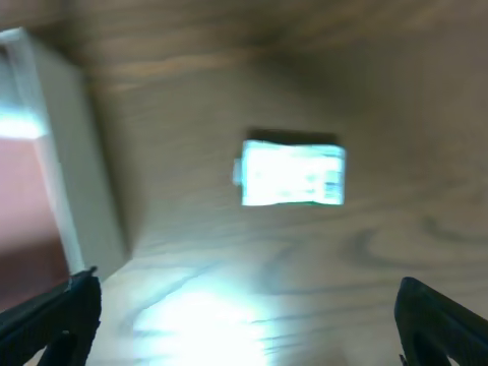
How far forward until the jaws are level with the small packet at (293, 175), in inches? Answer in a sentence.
Measured along the approach axis, the fingertips are short of the small packet at (293, 175) by 7.7 in.
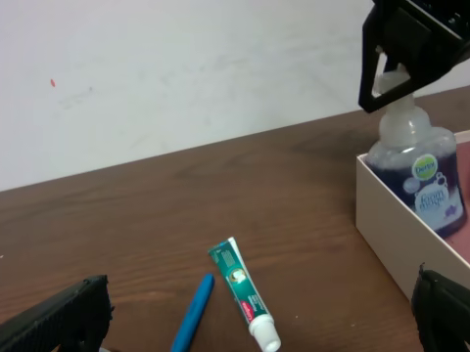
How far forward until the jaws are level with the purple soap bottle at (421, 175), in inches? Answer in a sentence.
Measured along the approach axis, the fingertips are short of the purple soap bottle at (421, 175) by 6.8 in.
